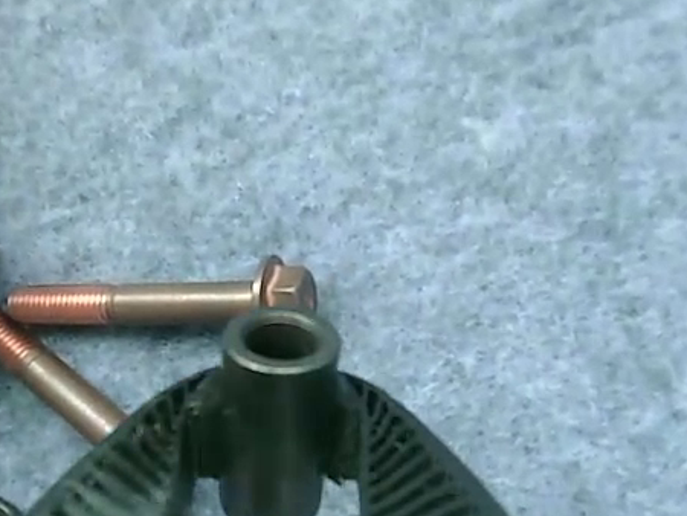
How far away does pixel (622, 40) sit from the point where this was shot, in cm? Round it. Write numbers in words. -> fifteen centimetres
In this image, which is closer: the sleeve located at (274, 461) or pixel (626, 238)? -> the sleeve located at (274, 461)
Which sits in front relative to the camera, pixel (614, 32) or pixel (179, 507)? -> pixel (179, 507)
Looking at this photo, what's the depth of pixel (64, 420), in cm? Round it. Write numbers in words. -> sixteen centimetres
